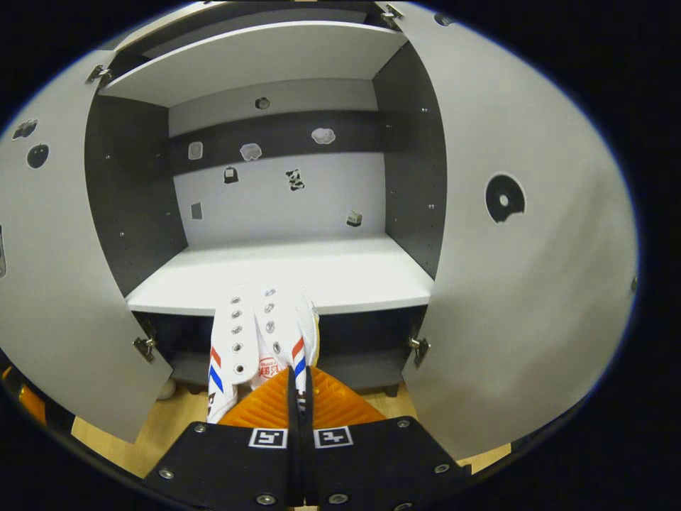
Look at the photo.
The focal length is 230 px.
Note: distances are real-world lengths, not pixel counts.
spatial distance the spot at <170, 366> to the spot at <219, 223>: 36 centimetres
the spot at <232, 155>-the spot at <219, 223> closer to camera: The spot at <232, 155>
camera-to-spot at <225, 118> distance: 35 centimetres
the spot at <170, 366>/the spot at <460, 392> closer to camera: The spot at <460, 392>
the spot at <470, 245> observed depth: 18 centimetres
